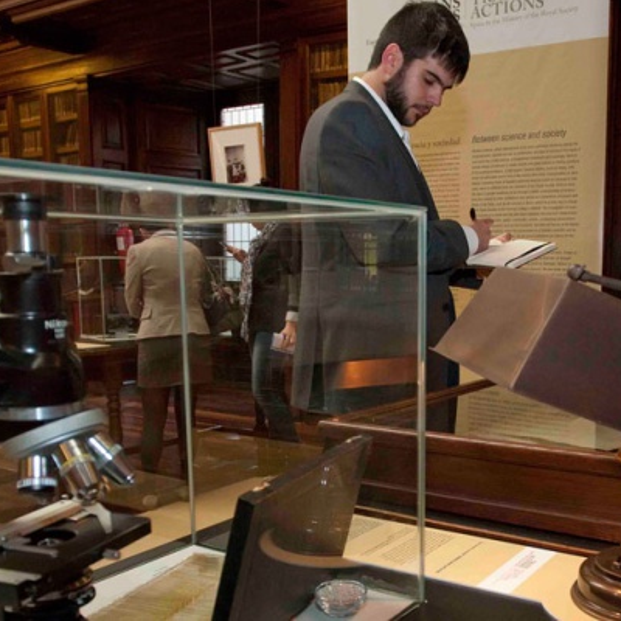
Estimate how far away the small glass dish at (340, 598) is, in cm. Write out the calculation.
Edge pixels: (313, 598), (366, 598)
Actual span ≈ 6.5 cm
Span in pixels = 366 − 313 = 53 px
Focal length ≈ 740 px
Depth = focal length × actual span ÷ span in pixels = 740 × 6.5 ÷ 53 = 90.8 cm
